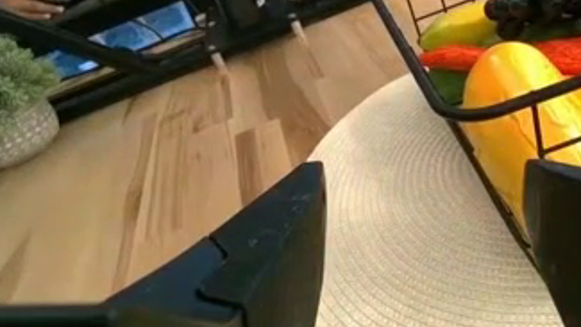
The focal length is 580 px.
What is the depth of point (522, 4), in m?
0.39
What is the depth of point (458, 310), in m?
0.29
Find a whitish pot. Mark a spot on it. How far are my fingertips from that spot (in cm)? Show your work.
Where the fingertips would meet: at (430, 184), depth ≈ 10.9 cm
Whitish pot: at (16, 136), depth ≈ 63.6 cm
Forward = object depth - fingertip depth = 63.6 - 10.9 = 52.7 cm
Right of the fingertips ≈ -40.5 cm
Down from the fingertips ≈ 3.8 cm
Straight-line distance = √(forward² + right² + down²) = √(52.7² + (-40.5)² + 3.8²) = 66.6 cm
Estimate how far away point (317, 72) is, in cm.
61.7
